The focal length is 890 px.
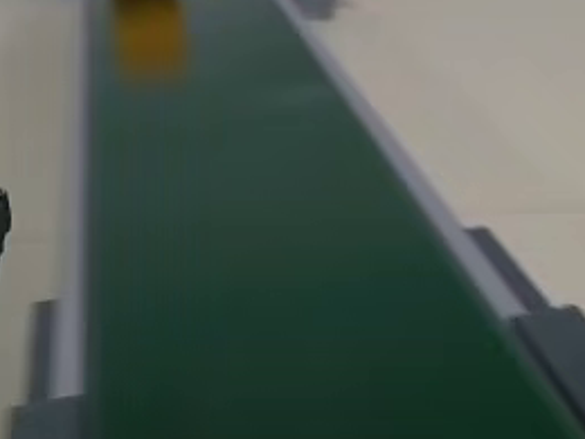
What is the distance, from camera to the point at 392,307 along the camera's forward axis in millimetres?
171

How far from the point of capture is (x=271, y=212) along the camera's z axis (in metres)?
0.205

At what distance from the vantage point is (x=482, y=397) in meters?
0.147

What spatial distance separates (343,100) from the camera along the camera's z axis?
10.48 inches

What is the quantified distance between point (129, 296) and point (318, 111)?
10.2 centimetres

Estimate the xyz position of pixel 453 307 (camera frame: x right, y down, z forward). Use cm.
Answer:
(3.0, 1.6, 17.0)

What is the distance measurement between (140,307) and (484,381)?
6.6cm

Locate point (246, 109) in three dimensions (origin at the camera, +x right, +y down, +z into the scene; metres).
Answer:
(-0.014, -0.033, 0.262)

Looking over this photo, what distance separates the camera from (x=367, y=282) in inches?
7.03

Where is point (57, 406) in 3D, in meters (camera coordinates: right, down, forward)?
(-0.039, 0.031, 0.148)

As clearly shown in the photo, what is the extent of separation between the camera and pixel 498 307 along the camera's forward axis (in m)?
0.171

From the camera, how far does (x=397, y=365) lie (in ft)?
0.510

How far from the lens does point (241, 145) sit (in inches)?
9.40

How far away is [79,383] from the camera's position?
15.3cm
